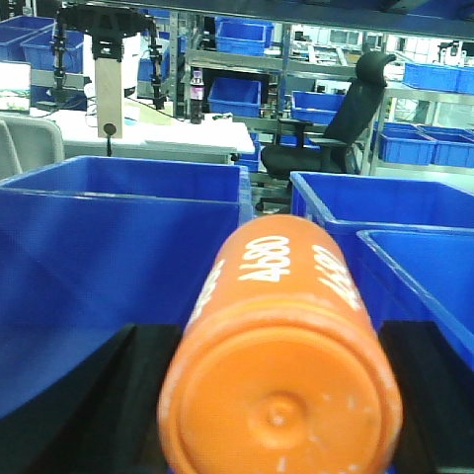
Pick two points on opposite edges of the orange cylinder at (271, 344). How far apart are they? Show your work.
Physical size ≈ 4.0 cm
Endpoints: (179, 344), (380, 344)
Apparent size = 380 - 179 = 201 px
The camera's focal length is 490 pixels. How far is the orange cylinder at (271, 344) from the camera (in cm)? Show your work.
Distance from the camera = focal length × physical size / apparent size = 490 × 4.0 / 201 = 9.8 cm
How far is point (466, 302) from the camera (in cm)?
61.8
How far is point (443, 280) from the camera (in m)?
0.606
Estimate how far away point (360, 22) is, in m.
0.883
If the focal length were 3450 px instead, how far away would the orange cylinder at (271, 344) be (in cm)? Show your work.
Distance from the camera = focal length × physical size / apparent size = 3450 × 4.0 / 201 = 68.7 cm
